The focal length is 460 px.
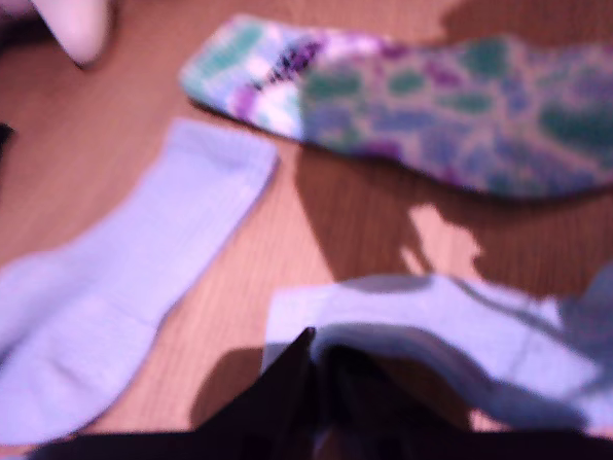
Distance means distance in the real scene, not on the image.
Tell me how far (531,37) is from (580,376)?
0.567 ft

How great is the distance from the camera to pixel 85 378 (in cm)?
17.9

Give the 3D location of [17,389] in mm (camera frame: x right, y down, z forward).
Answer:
(-111, 61, 178)

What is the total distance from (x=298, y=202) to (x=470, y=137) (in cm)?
7.7

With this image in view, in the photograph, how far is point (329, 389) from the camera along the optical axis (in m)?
0.118

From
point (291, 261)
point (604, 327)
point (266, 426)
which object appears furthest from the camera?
point (291, 261)

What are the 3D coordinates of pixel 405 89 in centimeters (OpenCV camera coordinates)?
(4.6, -6.5, 21.7)

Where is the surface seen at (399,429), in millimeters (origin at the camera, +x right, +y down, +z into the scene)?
(16, 34, 78)

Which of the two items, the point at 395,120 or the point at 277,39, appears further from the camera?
the point at 277,39

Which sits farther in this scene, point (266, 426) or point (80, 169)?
point (80, 169)

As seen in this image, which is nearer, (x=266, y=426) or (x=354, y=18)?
(x=266, y=426)

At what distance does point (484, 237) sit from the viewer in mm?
178

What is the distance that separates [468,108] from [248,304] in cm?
12.1

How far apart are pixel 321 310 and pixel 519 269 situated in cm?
7.3

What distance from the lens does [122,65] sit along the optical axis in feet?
1.038

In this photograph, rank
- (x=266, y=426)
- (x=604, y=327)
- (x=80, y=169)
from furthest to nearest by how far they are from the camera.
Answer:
(x=80, y=169) → (x=604, y=327) → (x=266, y=426)

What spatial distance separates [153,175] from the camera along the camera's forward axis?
0.241m

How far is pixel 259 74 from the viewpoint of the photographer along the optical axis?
245 millimetres

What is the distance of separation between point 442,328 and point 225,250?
10.1 centimetres

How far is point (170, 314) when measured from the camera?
7.68 inches

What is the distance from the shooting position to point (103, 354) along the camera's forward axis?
0.183 metres

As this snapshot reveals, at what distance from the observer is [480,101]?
195mm

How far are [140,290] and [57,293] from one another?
0.109 ft
